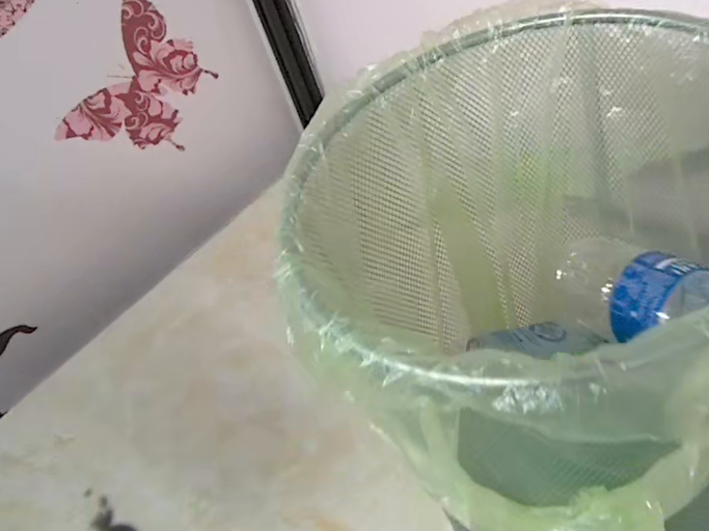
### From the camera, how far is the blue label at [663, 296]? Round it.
Roughly 15 inches.

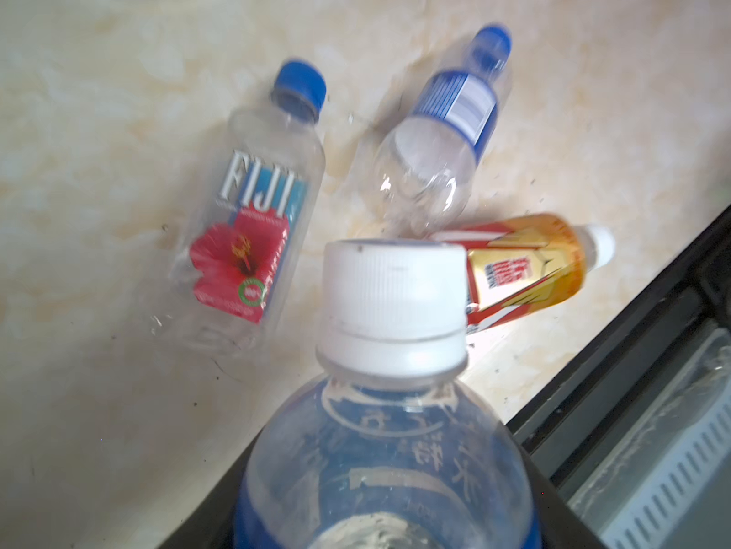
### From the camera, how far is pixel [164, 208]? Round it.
Roughly 8 inches.

